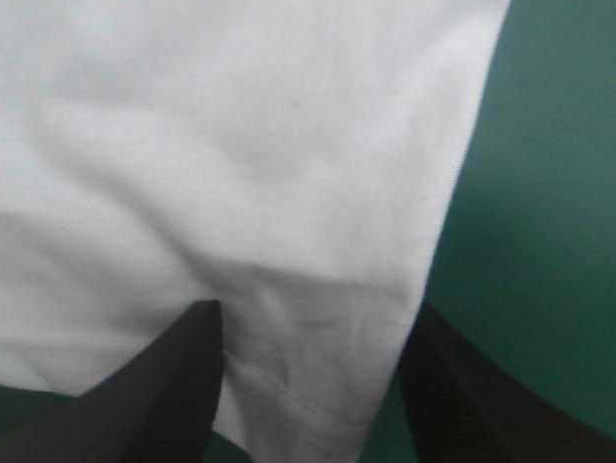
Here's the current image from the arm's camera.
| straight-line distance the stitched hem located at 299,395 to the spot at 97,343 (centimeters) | 5.3 |
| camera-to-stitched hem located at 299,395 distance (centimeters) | 12.5 |
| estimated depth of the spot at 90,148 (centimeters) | 10.6 |
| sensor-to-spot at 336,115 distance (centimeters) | 10.5 |
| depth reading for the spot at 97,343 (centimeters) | 12.8 |
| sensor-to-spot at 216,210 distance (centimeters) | 11.1 |
